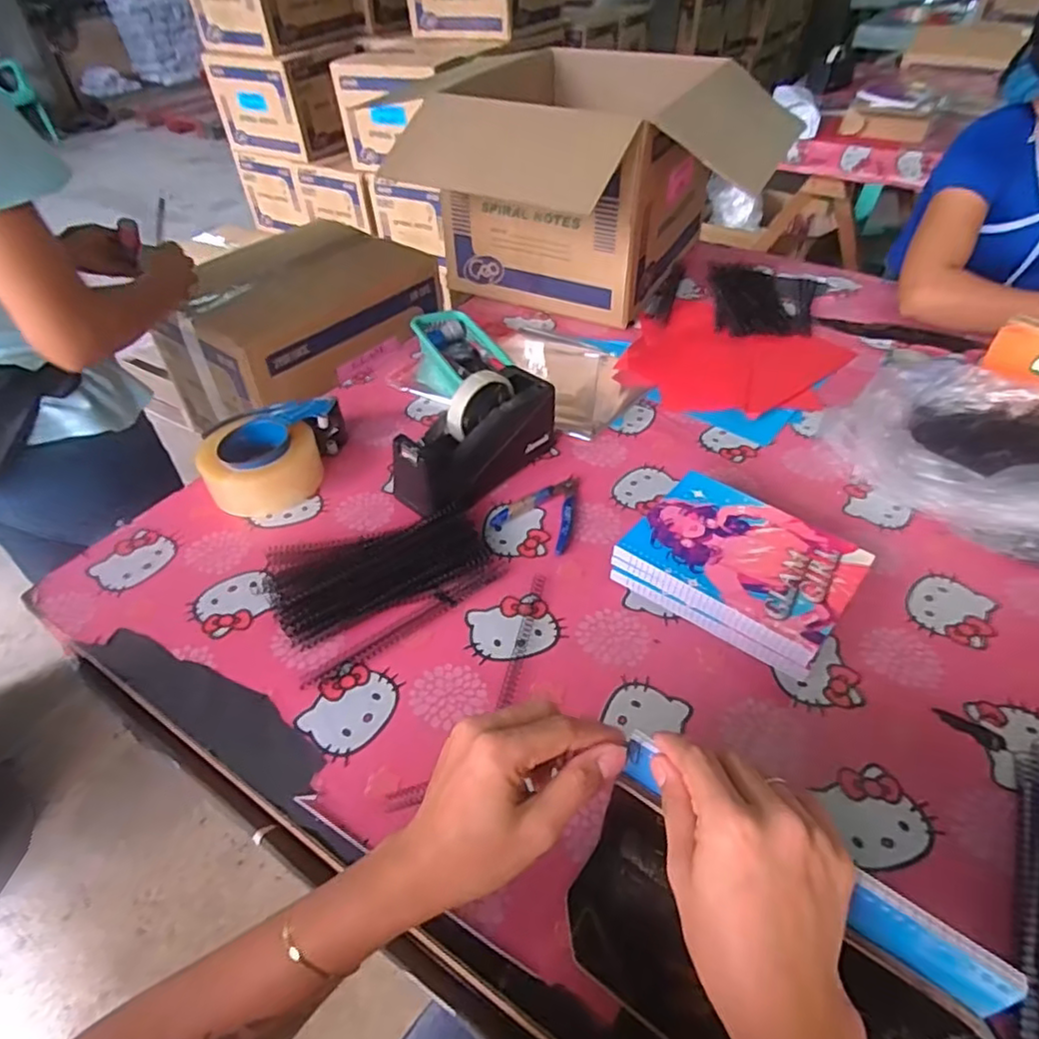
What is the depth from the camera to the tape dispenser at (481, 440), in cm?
71.0
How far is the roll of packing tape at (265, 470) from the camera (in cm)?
72.4
